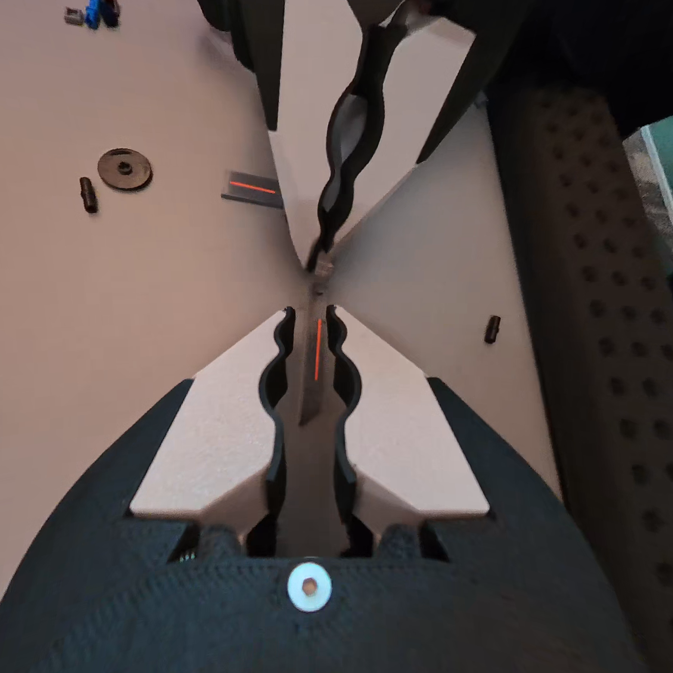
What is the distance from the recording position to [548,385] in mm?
201

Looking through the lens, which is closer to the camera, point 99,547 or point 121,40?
point 99,547

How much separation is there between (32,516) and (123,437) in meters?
0.09

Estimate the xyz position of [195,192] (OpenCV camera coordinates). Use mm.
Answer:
(-73, -74, 176)

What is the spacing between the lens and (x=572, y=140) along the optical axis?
0.25 m

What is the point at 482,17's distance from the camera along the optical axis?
116 mm

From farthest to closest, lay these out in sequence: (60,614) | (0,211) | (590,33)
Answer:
(590,33), (0,211), (60,614)

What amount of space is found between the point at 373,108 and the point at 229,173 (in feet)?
0.28

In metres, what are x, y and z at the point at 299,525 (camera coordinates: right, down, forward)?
(-0.017, 0.081, 0.144)

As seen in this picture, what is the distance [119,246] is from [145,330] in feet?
0.14

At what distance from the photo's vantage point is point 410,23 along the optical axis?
4.75 inches

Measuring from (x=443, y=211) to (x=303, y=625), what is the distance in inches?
8.81

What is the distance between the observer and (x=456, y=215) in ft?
0.74

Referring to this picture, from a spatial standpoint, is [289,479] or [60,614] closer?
[60,614]

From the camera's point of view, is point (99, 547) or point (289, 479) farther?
point (289, 479)

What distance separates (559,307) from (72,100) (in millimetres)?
282

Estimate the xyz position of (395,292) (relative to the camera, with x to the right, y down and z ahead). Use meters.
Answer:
(0.031, -0.024, 0.195)

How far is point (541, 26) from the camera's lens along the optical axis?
0.24 meters

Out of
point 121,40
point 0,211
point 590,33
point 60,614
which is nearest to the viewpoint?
point 60,614

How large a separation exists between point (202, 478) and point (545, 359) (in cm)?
20.0

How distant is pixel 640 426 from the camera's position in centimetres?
19.0

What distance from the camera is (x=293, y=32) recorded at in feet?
0.35

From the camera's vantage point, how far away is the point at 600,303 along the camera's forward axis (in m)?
0.21
